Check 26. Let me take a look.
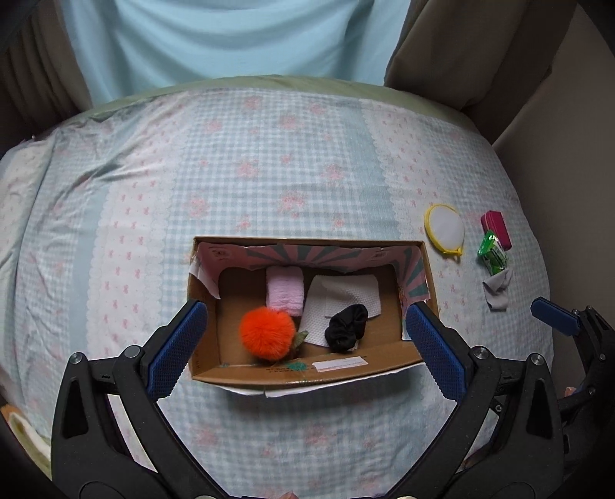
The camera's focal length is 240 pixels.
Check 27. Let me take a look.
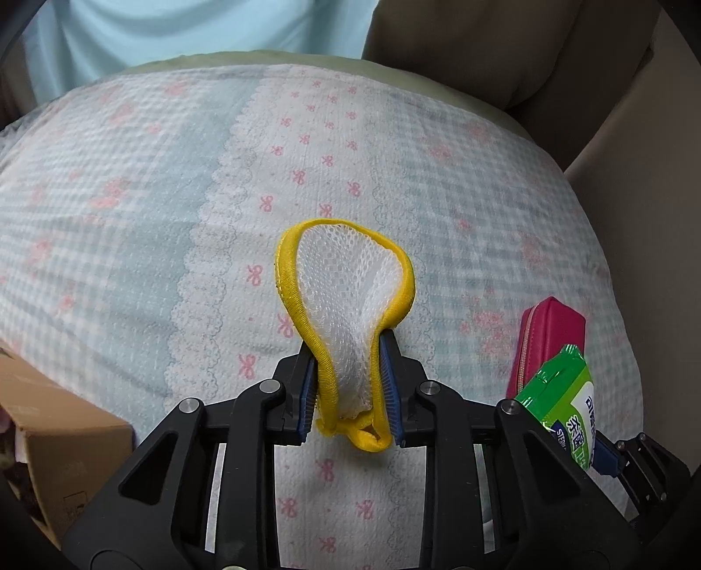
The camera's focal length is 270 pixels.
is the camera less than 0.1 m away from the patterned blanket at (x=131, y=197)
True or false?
false
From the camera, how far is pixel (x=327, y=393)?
roughly 0.094 m
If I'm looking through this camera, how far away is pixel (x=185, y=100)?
roughly 0.249 m
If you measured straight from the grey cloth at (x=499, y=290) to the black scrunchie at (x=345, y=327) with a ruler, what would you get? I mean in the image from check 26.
roughly 0.405 m
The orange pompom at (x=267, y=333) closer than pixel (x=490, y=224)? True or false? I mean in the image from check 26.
true
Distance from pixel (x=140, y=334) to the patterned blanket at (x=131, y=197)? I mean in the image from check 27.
roughly 0.131 m
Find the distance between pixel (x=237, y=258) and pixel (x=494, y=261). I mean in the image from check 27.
roughly 0.221 m
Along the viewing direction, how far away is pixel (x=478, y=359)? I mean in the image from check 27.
roughly 0.183 m
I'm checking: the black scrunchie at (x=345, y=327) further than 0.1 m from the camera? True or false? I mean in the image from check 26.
true
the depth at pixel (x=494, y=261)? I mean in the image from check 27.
roughly 0.230 m
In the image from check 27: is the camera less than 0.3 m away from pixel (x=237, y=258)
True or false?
true
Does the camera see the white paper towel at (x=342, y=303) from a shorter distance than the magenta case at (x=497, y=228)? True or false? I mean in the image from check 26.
true
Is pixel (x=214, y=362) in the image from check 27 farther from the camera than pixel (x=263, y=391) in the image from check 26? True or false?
false
